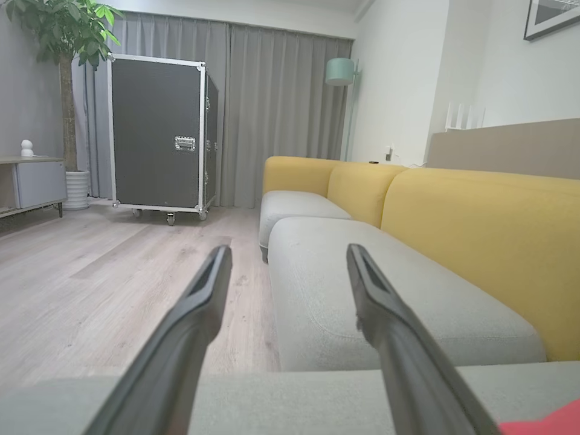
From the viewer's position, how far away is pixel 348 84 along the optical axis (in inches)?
123.69

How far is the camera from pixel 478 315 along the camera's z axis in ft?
2.183

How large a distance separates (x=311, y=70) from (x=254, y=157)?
1191mm

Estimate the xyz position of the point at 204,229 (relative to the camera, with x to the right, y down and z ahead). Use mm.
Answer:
(-723, 101, 2492)

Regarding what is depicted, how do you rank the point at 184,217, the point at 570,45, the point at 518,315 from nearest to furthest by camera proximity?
the point at 518,315 → the point at 570,45 → the point at 184,217

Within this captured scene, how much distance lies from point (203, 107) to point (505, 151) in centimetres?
201.8

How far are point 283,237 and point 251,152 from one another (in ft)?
8.050

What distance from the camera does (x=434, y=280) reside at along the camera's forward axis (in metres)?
0.830

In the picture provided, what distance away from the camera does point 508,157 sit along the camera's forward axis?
4.073 ft

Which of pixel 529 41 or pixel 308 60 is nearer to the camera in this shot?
pixel 529 41

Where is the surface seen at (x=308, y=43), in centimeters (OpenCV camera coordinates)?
(20.8, -197.3, 341.1)

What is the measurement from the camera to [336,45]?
11.336ft

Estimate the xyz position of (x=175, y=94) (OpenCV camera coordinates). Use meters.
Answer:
(-0.883, -0.948, 2.295)

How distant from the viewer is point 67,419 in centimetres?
29.3

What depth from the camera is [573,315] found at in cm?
63.6

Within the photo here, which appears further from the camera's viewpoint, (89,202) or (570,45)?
(89,202)

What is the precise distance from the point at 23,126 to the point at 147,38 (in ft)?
5.243

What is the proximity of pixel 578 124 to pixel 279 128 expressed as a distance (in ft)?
9.462

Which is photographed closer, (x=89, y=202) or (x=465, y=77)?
(x=465, y=77)

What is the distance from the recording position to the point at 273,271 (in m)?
1.209

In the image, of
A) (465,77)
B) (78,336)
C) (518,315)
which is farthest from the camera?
(465,77)

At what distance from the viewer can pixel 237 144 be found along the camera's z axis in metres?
3.495

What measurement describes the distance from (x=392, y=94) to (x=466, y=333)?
7.077 ft
